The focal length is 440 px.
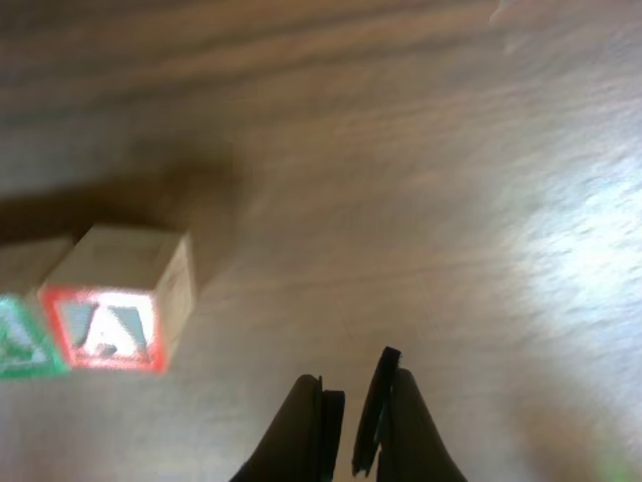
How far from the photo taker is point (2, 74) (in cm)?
11.4

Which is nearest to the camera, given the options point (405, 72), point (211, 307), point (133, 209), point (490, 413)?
point (405, 72)

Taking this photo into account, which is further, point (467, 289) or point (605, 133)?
point (467, 289)

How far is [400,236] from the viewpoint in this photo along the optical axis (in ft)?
0.446

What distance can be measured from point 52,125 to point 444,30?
0.353 ft

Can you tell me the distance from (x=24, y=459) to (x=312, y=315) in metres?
0.180

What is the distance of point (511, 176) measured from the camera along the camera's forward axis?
0.404 feet

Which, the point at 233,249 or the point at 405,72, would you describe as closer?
the point at 405,72

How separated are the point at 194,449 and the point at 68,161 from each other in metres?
0.148

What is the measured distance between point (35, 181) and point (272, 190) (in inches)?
2.82

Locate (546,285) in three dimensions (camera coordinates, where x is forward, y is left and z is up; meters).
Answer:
(0.144, -0.076, -0.015)

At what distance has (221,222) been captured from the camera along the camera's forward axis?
5.37 inches

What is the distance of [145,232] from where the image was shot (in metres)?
0.138

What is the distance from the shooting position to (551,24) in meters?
0.102

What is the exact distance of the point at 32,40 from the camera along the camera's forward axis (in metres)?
0.109

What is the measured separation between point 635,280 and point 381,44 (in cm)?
11.4

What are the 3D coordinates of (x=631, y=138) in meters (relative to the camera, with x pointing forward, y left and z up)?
(0.116, -0.084, 0.028)

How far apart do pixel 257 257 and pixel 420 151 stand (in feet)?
0.202

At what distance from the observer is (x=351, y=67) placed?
109 millimetres

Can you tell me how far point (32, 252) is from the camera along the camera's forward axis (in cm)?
14.0

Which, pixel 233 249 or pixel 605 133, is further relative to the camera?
pixel 233 249

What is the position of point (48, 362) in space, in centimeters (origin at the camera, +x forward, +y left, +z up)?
(12.9, 8.1, -3.6)

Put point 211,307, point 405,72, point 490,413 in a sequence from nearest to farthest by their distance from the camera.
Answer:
point 405,72, point 211,307, point 490,413
